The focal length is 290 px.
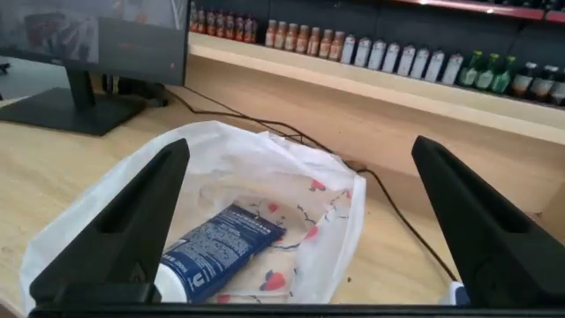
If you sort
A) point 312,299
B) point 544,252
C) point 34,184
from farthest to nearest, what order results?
point 34,184
point 312,299
point 544,252

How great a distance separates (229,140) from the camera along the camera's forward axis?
386 millimetres

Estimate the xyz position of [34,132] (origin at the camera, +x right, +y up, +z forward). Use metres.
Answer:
(-0.466, 0.051, 0.545)

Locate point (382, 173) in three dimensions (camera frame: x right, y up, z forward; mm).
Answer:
(198, -27, 565)

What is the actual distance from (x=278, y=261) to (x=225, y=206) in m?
0.115

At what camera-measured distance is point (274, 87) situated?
1.977ft

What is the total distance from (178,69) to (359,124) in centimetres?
36.3

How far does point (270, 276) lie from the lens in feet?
1.086

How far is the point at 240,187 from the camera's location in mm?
428

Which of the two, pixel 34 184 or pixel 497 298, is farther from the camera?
pixel 34 184

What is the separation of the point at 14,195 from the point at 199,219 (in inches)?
10.23

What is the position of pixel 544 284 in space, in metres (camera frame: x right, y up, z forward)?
(0.055, -0.026, 0.061)

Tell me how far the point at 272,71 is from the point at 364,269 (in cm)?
32.8

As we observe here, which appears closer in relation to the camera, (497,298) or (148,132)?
(497,298)

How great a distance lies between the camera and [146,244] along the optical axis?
79mm

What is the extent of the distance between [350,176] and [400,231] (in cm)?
13.8

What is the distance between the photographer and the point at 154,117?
0.649 m

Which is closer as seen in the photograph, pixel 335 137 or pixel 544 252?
pixel 544 252

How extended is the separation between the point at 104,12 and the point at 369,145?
56.2cm

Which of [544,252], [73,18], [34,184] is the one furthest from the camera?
[73,18]

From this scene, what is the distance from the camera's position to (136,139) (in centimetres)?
56.5

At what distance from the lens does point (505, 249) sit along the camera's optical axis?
0.069 m

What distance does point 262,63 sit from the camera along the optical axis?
48.1 cm
